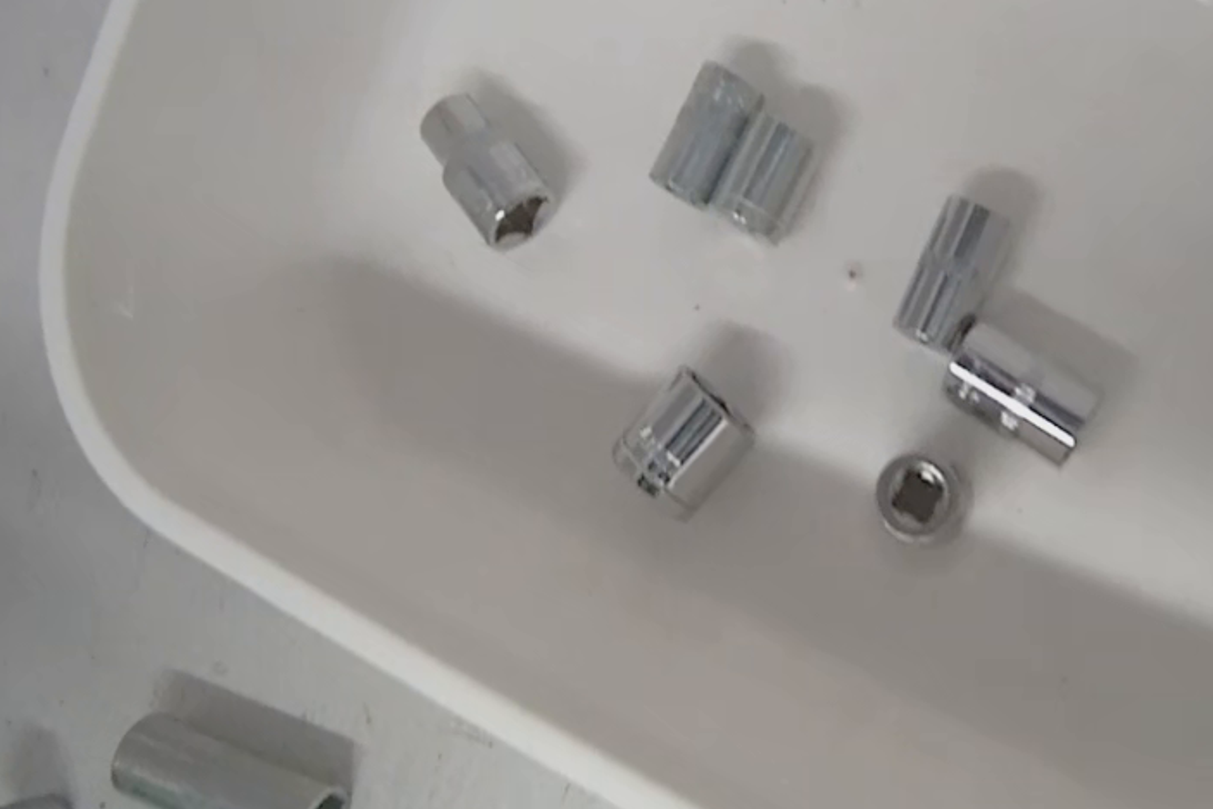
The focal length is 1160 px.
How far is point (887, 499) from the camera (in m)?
0.200
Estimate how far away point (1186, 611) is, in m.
0.199
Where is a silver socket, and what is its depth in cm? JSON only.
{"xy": [237, 799], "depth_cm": 23.2}
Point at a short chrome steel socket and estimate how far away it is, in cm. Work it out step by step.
Location: (490, 175)
Endpoints: (438, 102), (531, 234)
Size in pixels = sqrt((531 - 438)^2 + (234 - 102)^2) = 161 px
Actual size ≈ 3.2 cm
Depth = focal length * actual size / size in pixels = 1160 * 3.2 / 161 = 23.1 cm
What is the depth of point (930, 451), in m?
0.211
